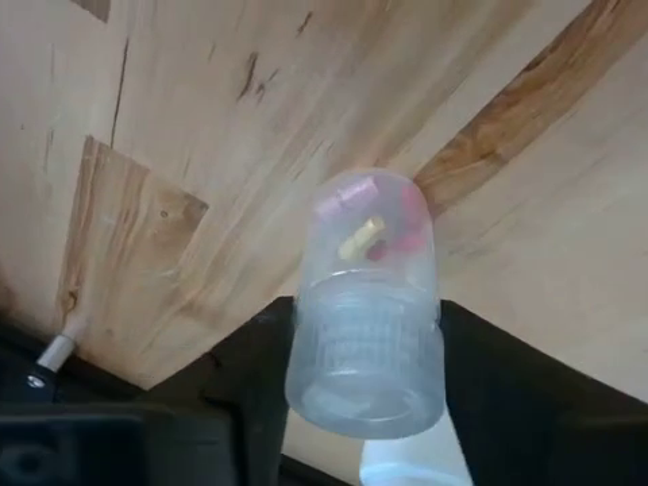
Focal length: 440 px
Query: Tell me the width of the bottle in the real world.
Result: 3.3cm.
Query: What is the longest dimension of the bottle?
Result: 6.9cm.
